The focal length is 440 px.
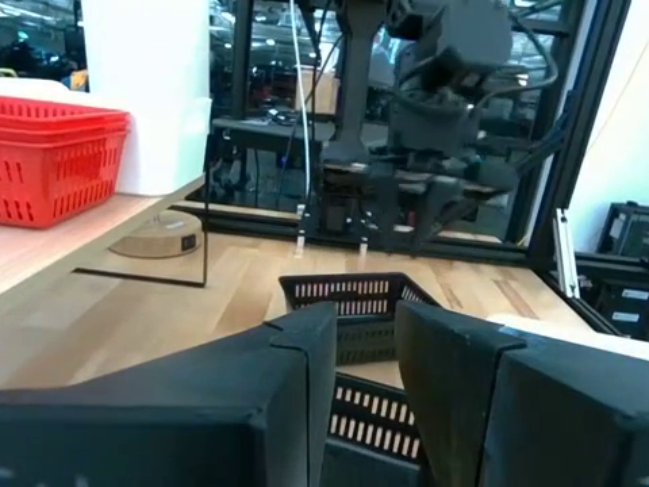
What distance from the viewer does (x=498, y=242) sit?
0.87 metres

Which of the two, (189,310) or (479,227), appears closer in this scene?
(189,310)

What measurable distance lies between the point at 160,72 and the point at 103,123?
0.553 ft

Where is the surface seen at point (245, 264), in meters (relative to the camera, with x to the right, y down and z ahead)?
(-0.128, 0.034, 0.710)

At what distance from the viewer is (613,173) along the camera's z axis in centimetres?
334.7

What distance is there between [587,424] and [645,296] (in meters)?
0.98

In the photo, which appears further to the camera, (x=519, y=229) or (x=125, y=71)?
(x=519, y=229)

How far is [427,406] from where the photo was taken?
0.267 feet

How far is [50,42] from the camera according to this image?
279.5 cm

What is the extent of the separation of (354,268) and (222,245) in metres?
0.24

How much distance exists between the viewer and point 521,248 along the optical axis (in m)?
0.86

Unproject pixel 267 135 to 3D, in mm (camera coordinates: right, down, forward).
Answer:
(-165, -310, 1265)

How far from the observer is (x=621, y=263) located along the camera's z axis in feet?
2.77

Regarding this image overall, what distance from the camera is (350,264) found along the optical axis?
754 mm

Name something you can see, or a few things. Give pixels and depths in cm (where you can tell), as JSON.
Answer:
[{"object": "shelf plank", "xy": [12, 257], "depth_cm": 25.2}, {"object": "black basket", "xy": [356, 305]}, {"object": "red basket", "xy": [7, 149], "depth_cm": 26.5}]

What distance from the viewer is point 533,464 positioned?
5.0cm

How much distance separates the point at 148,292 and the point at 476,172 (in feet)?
1.43

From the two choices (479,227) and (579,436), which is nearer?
(579,436)
